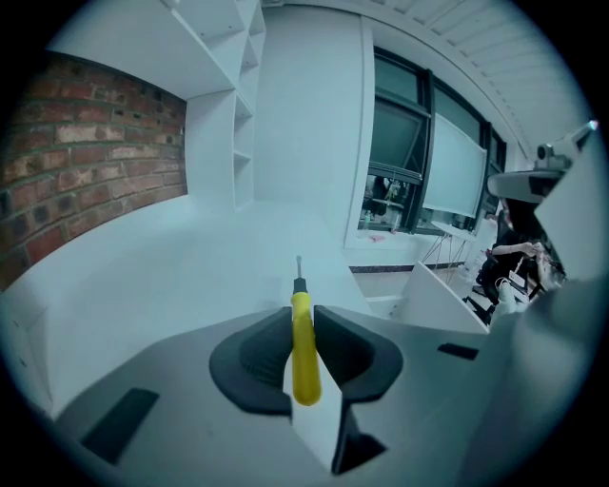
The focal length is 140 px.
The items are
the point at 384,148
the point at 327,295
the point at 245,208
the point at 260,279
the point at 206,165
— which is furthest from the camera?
the point at 384,148

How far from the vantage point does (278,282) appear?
21.5cm

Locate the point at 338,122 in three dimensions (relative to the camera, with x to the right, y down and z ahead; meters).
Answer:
(0.273, -0.875, 0.872)

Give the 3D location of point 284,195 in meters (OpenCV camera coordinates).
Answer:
(-0.129, -0.346, 1.086)

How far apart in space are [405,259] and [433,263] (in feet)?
1.826

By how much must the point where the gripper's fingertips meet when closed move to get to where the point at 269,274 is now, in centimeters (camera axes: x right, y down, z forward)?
(-6.1, 0.4, 12.1)

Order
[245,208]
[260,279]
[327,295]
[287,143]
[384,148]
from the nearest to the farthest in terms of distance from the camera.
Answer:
[327,295], [260,279], [245,208], [287,143], [384,148]

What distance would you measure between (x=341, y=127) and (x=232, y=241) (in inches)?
43.85

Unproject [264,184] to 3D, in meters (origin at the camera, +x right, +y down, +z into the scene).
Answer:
(-0.286, -0.426, 1.036)

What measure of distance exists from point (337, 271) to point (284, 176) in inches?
37.85

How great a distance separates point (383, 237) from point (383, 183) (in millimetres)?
601

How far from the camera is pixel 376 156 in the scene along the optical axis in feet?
4.384

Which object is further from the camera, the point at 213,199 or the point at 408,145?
the point at 408,145

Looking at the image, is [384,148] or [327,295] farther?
[384,148]

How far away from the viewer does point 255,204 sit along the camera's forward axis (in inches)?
28.63

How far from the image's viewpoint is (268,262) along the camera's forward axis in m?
0.260

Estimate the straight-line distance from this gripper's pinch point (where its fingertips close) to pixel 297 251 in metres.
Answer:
0.201

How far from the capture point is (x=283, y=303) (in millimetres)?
176

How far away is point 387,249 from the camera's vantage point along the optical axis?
1.343 m

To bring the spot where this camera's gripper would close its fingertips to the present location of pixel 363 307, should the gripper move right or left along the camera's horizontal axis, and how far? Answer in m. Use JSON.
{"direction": "right", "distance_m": 0.077}

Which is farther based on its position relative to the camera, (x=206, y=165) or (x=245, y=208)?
(x=245, y=208)

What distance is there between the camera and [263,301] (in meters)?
0.178

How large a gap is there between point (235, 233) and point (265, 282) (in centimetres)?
21.4

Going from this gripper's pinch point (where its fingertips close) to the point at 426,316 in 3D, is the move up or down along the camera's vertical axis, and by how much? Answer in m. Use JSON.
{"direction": "down", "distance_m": 0.142}

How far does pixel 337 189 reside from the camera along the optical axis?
1095 mm

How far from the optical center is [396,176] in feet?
4.305

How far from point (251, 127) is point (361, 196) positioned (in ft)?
3.096
